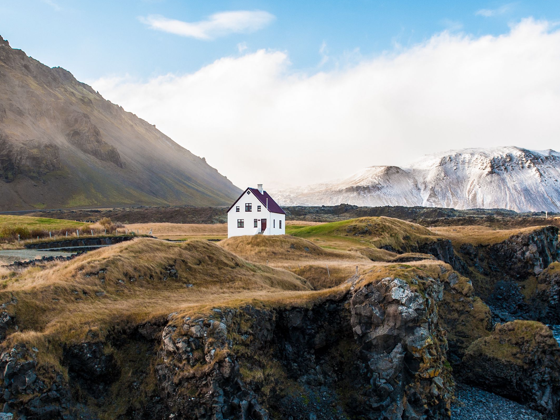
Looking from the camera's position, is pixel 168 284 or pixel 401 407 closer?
pixel 401 407

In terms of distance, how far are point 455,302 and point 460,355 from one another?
6716 millimetres

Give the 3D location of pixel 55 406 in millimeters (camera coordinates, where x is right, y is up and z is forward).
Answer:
(-9892, -8718, 18950)

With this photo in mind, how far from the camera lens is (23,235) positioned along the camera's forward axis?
56438mm

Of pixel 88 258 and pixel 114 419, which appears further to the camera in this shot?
pixel 88 258

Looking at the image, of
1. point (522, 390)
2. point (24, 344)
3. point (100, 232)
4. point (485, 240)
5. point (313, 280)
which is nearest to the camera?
point (24, 344)

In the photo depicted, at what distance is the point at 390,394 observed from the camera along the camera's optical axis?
23464 mm

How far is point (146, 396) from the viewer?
2105 cm

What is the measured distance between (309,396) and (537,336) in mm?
18641

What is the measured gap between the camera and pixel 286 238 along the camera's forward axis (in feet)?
193

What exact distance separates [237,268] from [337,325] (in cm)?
1133

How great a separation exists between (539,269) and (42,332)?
7036 cm

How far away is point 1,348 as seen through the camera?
19954 mm

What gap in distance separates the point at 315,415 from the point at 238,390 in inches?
203

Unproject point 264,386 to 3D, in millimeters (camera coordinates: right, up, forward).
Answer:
(-828, -9148, 22366)

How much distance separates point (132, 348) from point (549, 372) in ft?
90.6

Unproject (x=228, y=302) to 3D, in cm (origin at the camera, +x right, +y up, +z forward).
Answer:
(-298, -541, 2530)

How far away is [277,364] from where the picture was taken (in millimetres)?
24483

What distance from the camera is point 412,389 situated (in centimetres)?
2401

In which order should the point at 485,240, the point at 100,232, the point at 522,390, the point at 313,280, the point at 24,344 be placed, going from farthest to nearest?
the point at 485,240 → the point at 100,232 → the point at 313,280 → the point at 522,390 → the point at 24,344

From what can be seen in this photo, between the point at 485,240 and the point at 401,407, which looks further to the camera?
the point at 485,240

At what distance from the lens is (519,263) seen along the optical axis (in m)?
71.2

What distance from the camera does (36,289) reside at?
81.7ft
